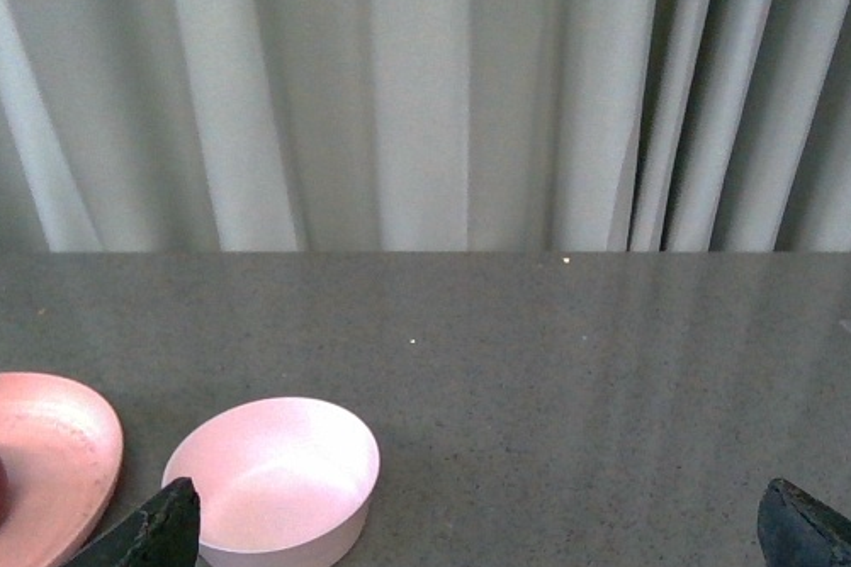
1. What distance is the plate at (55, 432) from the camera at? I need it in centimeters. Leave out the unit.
46.3
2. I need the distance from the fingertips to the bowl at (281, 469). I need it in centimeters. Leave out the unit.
35.2
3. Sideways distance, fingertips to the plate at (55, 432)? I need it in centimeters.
left by 26.3
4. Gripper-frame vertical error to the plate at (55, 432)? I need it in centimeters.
down by 21.3
